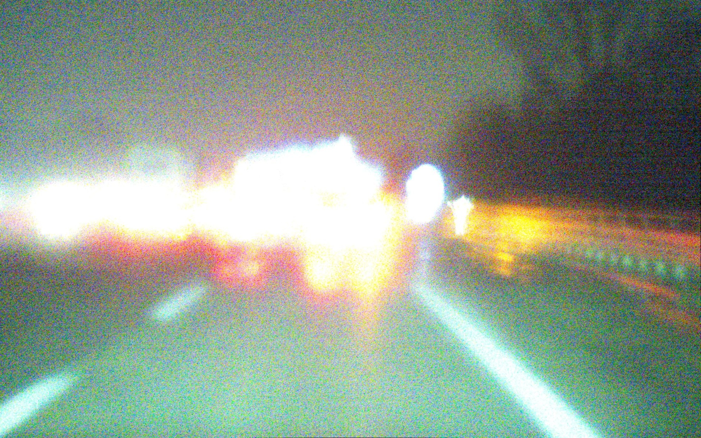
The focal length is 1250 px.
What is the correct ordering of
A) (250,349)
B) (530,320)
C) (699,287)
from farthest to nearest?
(699,287), (530,320), (250,349)

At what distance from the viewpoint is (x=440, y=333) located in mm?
14616

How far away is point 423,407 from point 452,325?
641cm

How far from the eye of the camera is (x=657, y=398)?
31.7 feet

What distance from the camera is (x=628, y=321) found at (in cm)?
1610

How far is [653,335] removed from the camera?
1419 cm

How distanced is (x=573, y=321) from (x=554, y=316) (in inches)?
26.8

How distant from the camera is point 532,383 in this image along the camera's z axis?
10.6 m

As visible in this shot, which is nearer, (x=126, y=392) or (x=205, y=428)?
(x=205, y=428)

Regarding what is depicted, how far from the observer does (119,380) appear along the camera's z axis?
34.8 ft

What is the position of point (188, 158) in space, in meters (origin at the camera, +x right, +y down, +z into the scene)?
(-7.11, -2.47, 55.70)

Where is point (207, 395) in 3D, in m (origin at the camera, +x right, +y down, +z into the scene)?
(-1.11, 1.41, 9.86)

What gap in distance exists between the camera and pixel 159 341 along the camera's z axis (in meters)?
13.2

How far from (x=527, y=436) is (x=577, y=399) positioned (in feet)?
5.16

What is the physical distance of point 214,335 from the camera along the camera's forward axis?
1414 cm

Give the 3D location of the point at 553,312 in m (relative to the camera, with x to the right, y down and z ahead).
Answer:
(2.84, 1.34, 17.29)

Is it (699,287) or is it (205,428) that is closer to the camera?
(205,428)

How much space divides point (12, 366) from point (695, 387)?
19.8ft

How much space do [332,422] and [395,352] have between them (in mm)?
4186

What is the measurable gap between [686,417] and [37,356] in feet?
20.5

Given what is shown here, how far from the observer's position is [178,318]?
16389 mm

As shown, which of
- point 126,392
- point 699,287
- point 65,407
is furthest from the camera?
point 699,287

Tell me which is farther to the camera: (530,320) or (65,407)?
(530,320)
